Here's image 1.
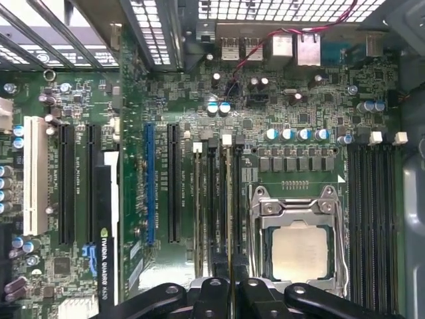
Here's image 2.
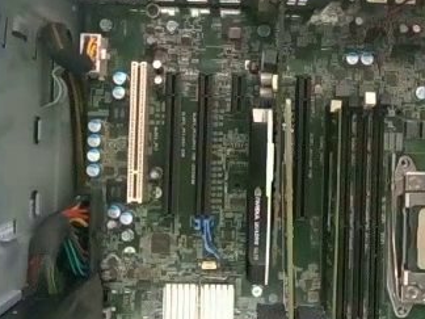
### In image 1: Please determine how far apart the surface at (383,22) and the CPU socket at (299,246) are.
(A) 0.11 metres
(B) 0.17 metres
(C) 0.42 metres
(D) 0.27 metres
B

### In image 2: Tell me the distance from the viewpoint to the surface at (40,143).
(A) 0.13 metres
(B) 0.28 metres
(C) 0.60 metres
B

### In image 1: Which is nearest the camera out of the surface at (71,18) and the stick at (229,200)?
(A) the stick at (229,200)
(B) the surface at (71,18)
B

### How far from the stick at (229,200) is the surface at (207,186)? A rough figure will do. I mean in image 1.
0.02 metres

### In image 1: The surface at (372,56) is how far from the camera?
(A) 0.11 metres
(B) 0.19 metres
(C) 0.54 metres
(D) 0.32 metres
B

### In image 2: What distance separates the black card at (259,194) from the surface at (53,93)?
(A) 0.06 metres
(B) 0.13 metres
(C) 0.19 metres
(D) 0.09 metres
B

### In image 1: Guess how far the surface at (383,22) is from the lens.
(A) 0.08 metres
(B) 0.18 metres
B

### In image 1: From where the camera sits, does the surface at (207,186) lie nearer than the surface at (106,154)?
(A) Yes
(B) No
B

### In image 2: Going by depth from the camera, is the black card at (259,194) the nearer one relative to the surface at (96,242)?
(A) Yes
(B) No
A

